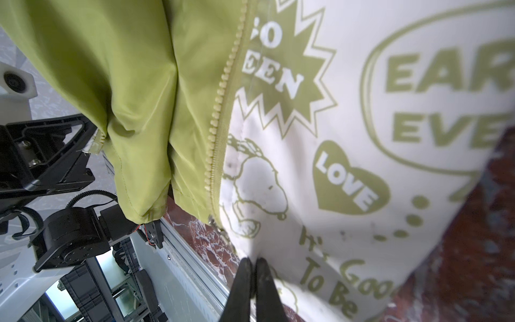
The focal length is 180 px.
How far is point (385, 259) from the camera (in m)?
0.072
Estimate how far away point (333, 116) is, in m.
0.068
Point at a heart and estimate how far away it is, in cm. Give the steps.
Pixel: (353, 191)
Edges: (326, 210), (358, 167)
Apparent span = √((358 − 326)² + (210 − 167)²) = 54 px
Actual span ≈ 2.2 cm
Depth = focal length × actual span / apparent span = 180 × 2.2 / 54 = 7.3 cm
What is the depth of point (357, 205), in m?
0.071
